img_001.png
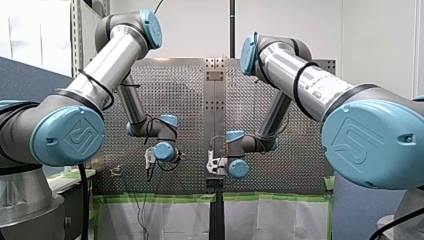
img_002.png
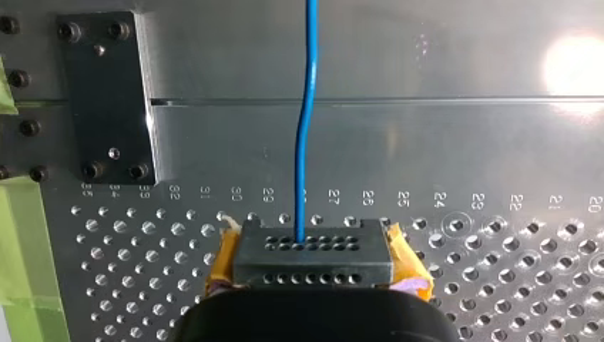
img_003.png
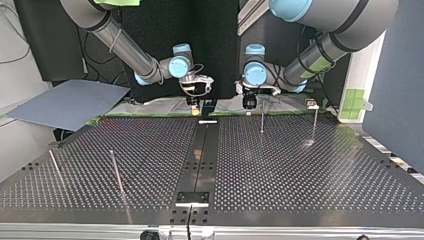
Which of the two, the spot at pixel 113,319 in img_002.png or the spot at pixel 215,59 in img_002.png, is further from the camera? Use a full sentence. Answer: When the spot at pixel 113,319 in img_002.png and the spot at pixel 215,59 in img_002.png are compared by camera distance, the farther is the spot at pixel 113,319 in img_002.png.
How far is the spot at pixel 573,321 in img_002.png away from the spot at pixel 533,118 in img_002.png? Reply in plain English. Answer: Straight-line distance, the spot at pixel 573,321 in img_002.png to the spot at pixel 533,118 in img_002.png: 12.3 cm.
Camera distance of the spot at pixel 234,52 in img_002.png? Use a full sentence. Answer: From the lens, the spot at pixel 234,52 in img_002.png is about 23.7 cm away.
